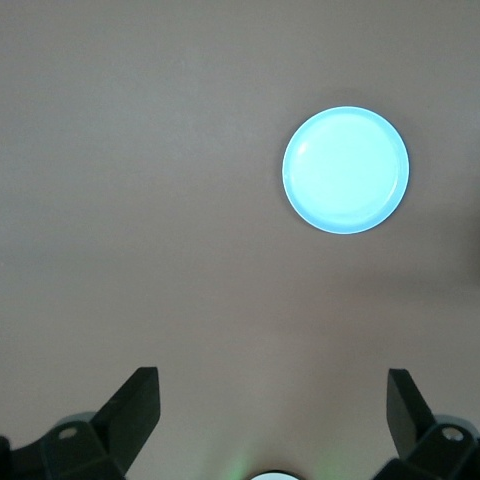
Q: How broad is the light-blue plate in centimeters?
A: 18.5
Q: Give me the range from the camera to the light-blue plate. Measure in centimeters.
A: 58.4
